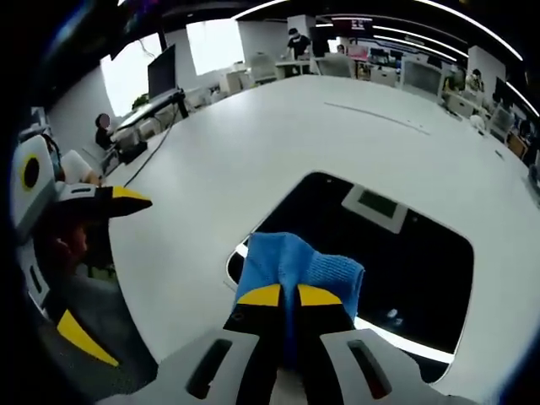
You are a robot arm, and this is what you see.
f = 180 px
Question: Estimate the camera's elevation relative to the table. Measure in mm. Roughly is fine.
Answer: 144 millimeters

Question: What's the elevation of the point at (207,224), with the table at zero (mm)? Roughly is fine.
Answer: 0 millimeters

